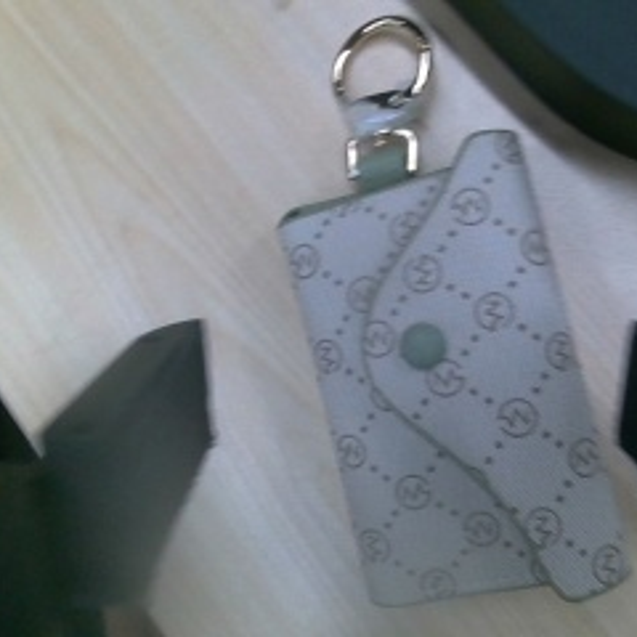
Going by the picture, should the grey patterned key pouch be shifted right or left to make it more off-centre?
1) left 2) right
2)
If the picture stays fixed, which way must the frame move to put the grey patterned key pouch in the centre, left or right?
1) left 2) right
2)
